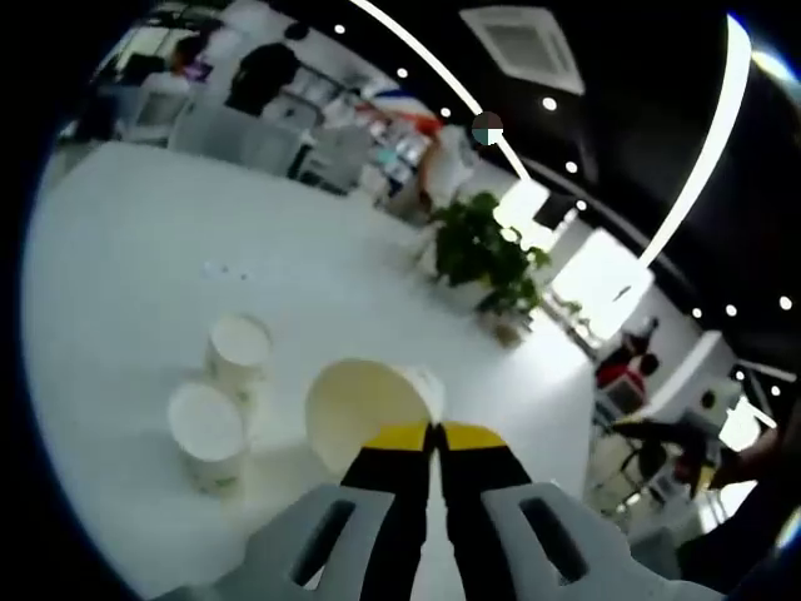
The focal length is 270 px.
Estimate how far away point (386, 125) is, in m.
3.989
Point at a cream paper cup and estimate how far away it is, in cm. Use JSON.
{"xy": [240, 344], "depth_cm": 15.6}
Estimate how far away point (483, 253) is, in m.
0.636
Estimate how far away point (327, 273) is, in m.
0.470
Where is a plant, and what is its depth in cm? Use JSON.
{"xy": [473, 251], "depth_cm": 64.5}
